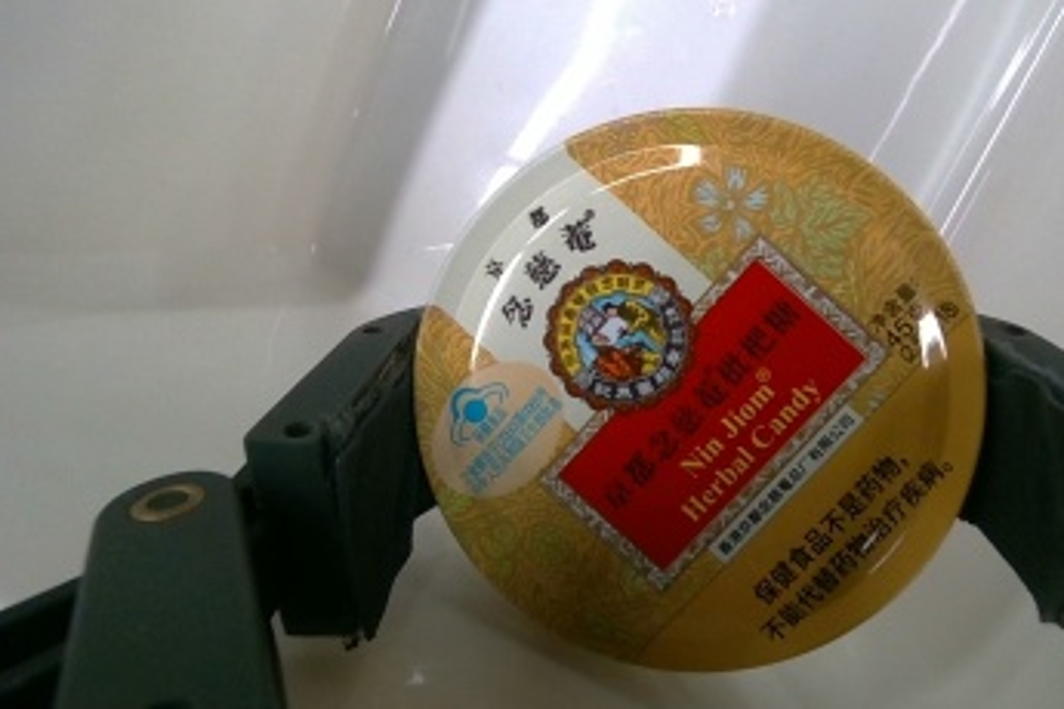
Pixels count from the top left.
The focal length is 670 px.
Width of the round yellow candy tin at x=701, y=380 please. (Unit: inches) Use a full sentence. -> The round yellow candy tin at x=701, y=380 is roughly 2.4 inches across.
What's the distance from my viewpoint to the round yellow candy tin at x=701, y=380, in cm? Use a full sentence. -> The camera is separated from the round yellow candy tin at x=701, y=380 by 7.1 centimetres.
